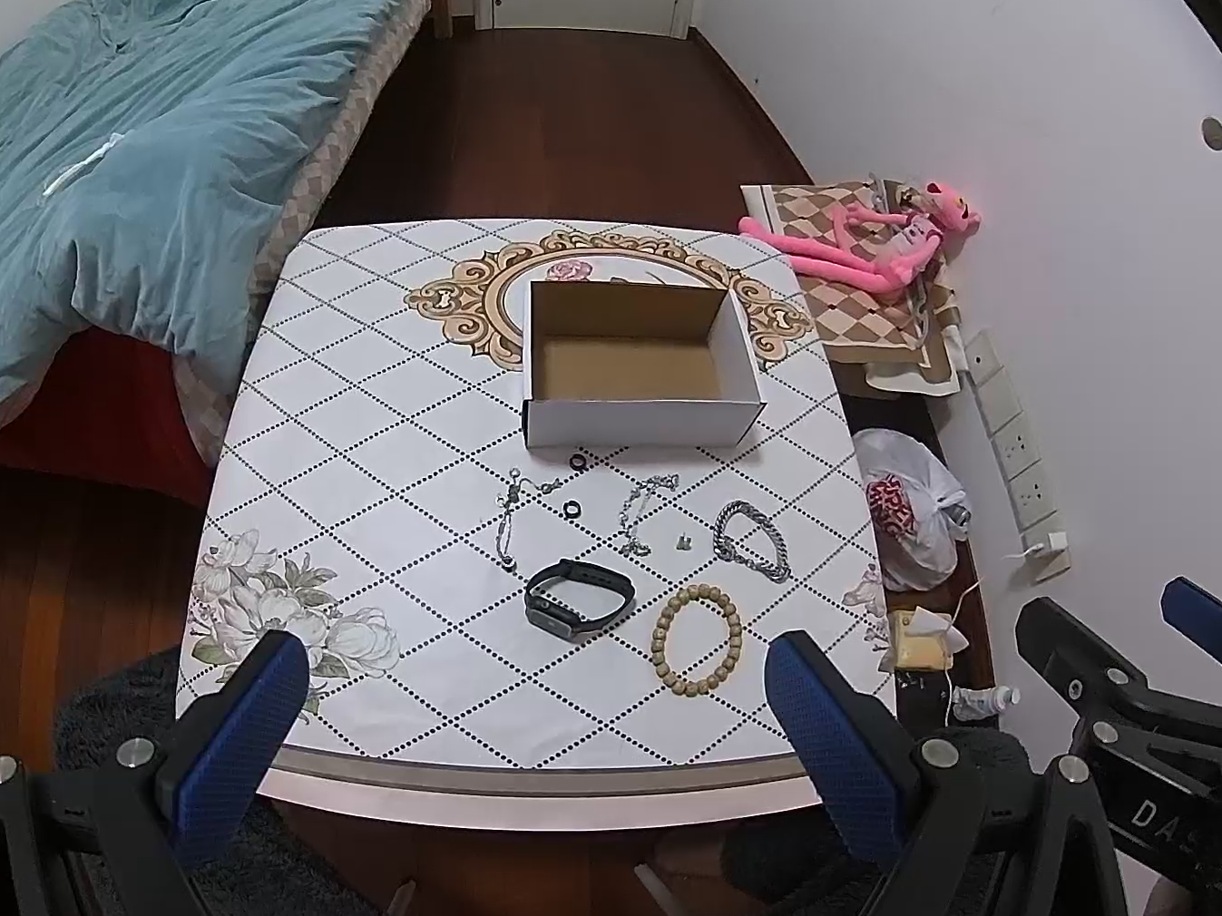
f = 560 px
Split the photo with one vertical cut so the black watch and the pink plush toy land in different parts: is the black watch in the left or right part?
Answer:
Left
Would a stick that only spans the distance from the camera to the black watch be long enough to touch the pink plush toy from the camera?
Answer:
No
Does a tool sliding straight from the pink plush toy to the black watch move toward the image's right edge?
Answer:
No
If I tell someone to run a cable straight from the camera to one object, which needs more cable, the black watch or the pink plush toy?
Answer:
The pink plush toy
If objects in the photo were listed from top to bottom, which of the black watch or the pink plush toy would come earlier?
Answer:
The pink plush toy
